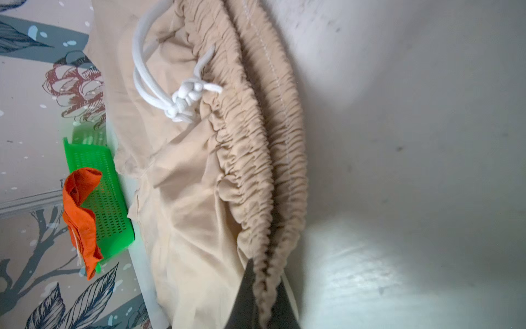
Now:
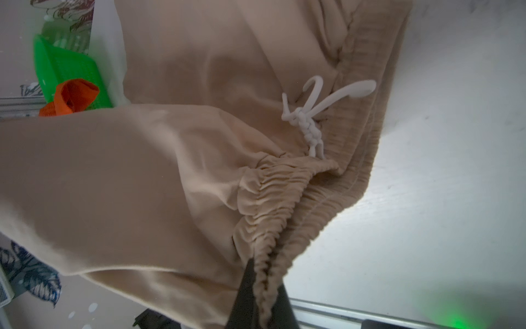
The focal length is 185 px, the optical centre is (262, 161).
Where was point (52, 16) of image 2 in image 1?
[79, 121]
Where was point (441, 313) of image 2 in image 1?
out of view
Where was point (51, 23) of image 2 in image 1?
[78, 127]
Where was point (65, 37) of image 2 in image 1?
[91, 135]
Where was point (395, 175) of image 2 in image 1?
[383, 266]
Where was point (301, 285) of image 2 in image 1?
out of view
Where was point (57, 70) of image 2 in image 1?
[73, 163]
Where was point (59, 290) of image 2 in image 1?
out of view
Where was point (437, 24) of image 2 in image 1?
out of view
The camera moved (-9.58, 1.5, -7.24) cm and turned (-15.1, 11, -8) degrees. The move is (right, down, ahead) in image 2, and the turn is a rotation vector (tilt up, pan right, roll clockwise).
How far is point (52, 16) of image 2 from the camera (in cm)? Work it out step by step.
Match in image 1: (79, 121)
Lens distortion: small, but non-square pixels can throw off triangulation
Depth ≈ 46.7 cm
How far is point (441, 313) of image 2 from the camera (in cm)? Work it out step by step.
Match in image 1: out of view, so can't triangulate
Depth ≈ 19.0 cm
